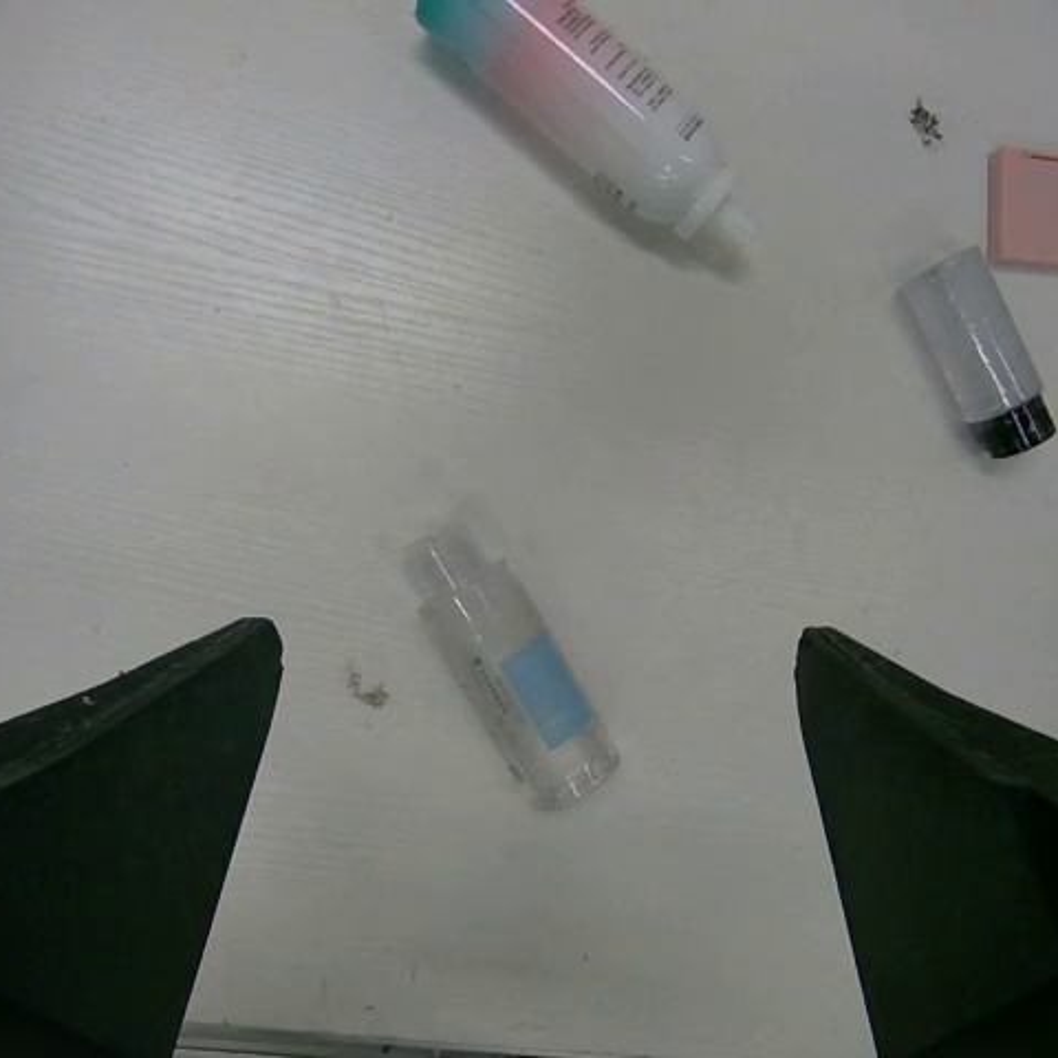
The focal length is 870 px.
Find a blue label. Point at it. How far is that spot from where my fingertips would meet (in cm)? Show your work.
Where the fingertips would meet: pixel (532, 640), depth ≈ 14.9 cm
Blue label: pixel (536, 671), depth ≈ 32.1 cm
Ahead = object depth - fingertip depth = 32.1 - 14.9 = 17.2 cm
Right of the fingertips ≈ -0.5 cm
Down from the fingertips ≈ 3.1 cm
Distance = √(ahead² + right² + down²) = √(17.2² + (-0.5)² + 3.1²) = 17.5 cm
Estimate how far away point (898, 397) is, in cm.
39.1
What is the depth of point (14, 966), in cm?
8.0
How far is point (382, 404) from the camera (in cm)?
34.6
